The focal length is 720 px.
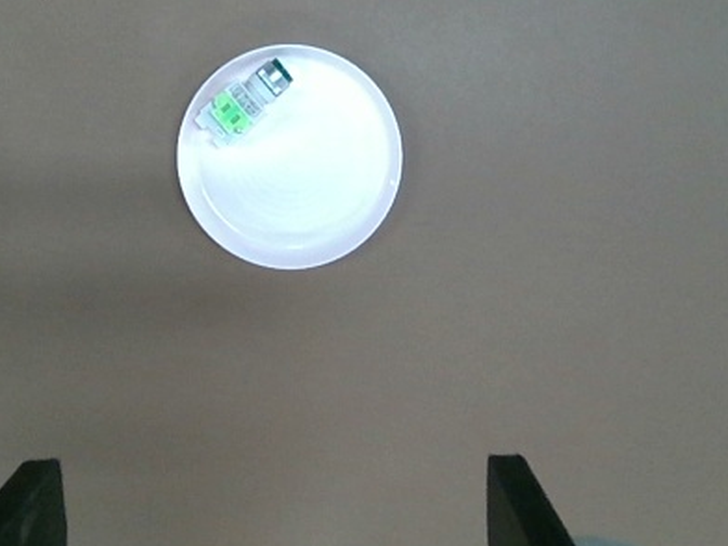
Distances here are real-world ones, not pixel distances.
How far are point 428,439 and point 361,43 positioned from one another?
1.157 ft

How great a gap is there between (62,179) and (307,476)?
1.112ft

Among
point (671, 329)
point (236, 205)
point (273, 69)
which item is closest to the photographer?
point (273, 69)

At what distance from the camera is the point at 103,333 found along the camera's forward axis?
24.34 inches

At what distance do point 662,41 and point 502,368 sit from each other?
0.311 m

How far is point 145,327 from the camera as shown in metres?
0.620

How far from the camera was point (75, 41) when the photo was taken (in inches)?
22.06

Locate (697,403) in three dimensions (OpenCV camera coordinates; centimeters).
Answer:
(30.1, 11.7, 67.8)

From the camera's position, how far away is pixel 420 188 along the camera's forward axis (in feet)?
2.007

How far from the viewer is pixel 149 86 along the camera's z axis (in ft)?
1.882

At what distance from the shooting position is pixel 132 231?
0.600m

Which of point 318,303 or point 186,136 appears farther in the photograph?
point 318,303

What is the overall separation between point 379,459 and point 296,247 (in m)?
0.209

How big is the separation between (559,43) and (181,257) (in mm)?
366

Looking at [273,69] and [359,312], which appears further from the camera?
[359,312]

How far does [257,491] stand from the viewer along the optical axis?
0.664 m

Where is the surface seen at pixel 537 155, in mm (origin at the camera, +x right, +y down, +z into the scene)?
(147, -101, 613)

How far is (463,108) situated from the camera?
1.965 feet

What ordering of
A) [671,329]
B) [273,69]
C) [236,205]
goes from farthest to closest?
[671,329] > [236,205] > [273,69]

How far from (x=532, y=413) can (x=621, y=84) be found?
0.978 feet

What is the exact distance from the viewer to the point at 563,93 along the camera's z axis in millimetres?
603

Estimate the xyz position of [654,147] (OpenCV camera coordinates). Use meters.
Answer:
(0.248, -0.108, 0.620)

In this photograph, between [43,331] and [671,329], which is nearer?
[43,331]
